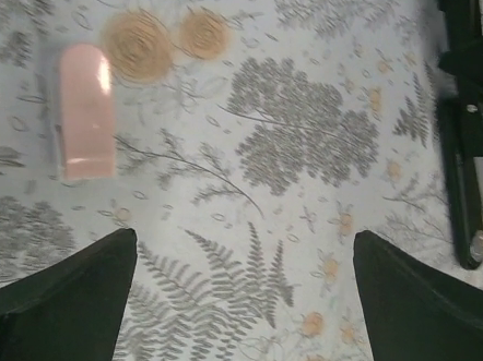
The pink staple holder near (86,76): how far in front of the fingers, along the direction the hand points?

Approximately 7.5 centimetres.

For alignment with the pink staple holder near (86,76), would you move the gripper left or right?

It's left for the pink staple holder near (86,76).

